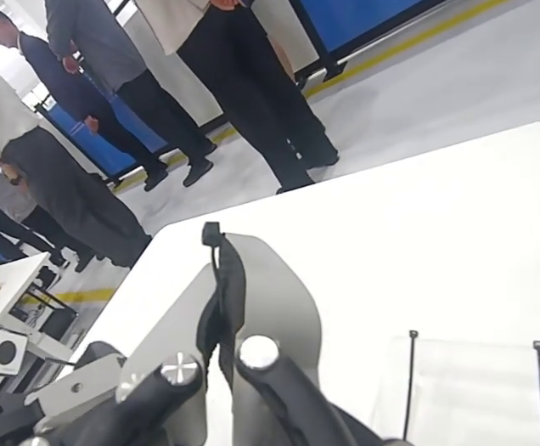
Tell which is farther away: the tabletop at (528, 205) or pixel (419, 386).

The tabletop at (528, 205) lies farther out.

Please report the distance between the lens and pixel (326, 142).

Roughly 1.71m.

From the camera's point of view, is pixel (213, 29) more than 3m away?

No.

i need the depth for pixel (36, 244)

Close to 2.65m.

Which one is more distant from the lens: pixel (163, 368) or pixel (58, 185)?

The more distant is pixel (58, 185).

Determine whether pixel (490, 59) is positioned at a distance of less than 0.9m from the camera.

No.

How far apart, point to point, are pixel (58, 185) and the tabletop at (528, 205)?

Approximately 1.83m.

